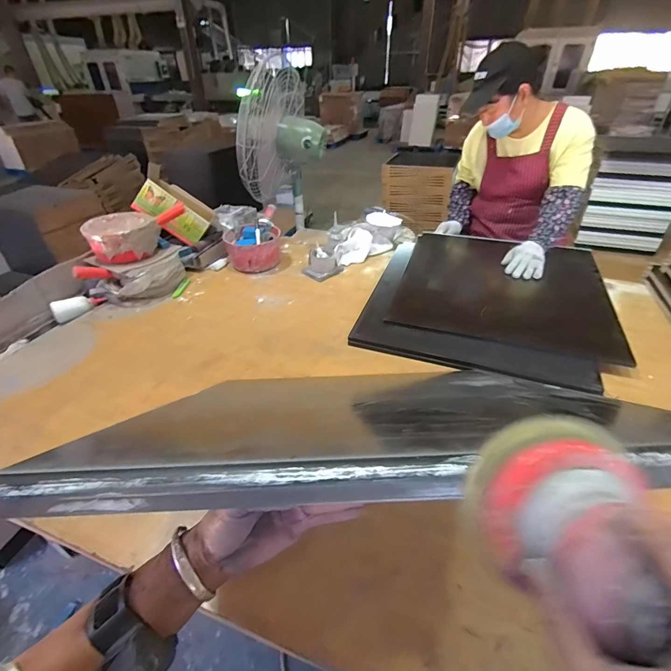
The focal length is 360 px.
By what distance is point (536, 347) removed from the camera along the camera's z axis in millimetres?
837

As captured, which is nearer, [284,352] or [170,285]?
[284,352]

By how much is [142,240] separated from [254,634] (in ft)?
3.530

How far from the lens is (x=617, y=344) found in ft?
2.706

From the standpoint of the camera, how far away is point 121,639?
0.905 feet

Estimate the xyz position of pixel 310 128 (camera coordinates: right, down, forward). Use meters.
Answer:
(-0.098, -0.809, 1.407)

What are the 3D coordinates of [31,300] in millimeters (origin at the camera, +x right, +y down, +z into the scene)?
(-846, -97, 1003)

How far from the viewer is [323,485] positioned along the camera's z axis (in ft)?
0.786

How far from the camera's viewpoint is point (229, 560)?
287 millimetres

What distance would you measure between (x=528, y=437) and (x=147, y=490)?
248 millimetres

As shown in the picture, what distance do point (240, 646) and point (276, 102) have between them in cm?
181.0

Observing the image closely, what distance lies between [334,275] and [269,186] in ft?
1.901

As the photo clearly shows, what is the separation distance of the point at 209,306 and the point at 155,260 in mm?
241

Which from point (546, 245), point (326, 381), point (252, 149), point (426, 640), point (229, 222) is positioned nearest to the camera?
point (426, 640)

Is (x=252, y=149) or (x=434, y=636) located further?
(x=252, y=149)

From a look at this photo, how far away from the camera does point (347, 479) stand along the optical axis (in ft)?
0.788

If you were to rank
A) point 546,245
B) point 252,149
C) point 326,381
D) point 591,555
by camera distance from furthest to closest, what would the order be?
1. point 252,149
2. point 546,245
3. point 326,381
4. point 591,555

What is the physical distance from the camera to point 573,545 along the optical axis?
175mm

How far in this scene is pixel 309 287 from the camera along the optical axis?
117.7cm

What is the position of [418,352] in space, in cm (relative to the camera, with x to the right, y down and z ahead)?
(20.8, 4.4, 89.9)

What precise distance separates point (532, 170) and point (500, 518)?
1.396 metres

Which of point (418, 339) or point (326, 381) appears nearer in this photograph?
point (326, 381)

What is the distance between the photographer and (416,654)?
0.437 meters
